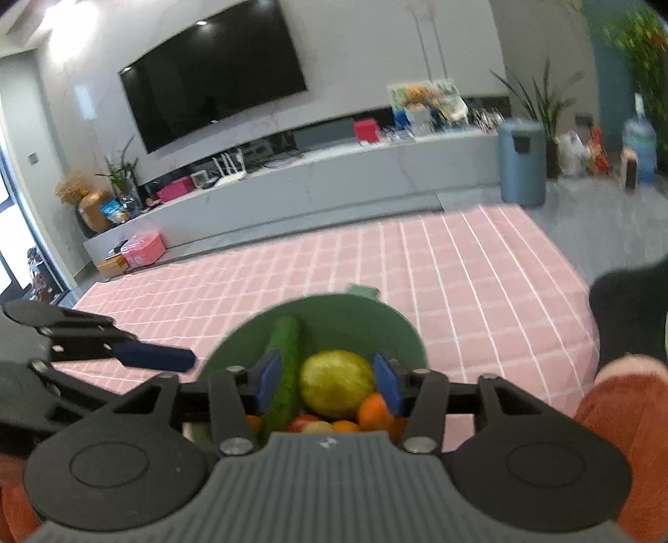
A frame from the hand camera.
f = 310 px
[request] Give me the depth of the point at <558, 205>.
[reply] 1.22 m
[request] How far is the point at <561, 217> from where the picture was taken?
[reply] 1.14 m
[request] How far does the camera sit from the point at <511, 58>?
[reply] 1.28 m
